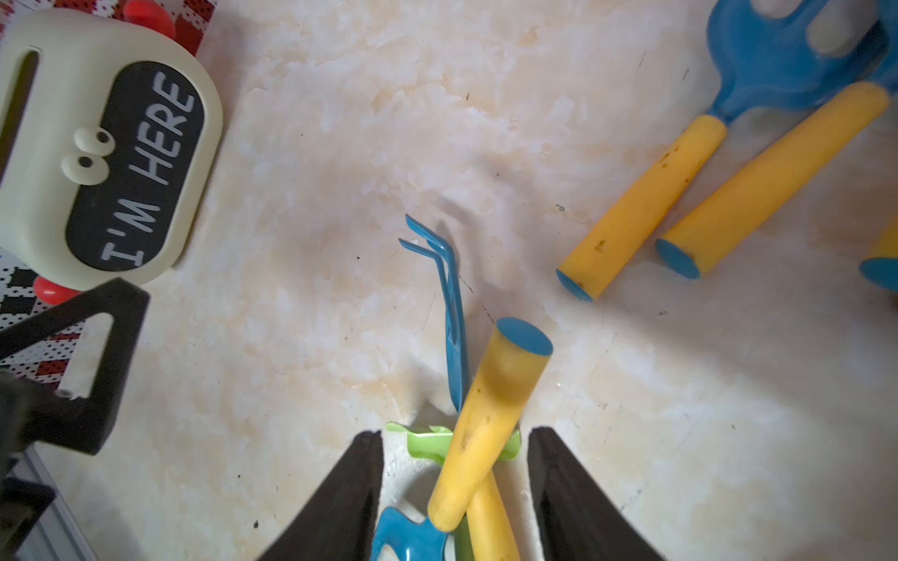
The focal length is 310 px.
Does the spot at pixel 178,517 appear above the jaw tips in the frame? No.
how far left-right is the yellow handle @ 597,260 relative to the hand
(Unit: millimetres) Centering the tool tip on the yellow handle @ 597,260 calls for a sideways translation of 73mm right.
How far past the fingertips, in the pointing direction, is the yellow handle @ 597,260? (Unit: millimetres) Along the gripper's pointing direction, the yellow handle @ 597,260 lies ahead of the fingertips by 86mm.
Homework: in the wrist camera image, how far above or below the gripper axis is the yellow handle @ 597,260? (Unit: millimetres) Looking through the wrist camera, the vertical separation between the gripper's forward line and the yellow handle @ 597,260 is 22mm up.
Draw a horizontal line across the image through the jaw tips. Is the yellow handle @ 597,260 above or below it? The yellow handle @ 597,260 appears above the jaw tips in the image.
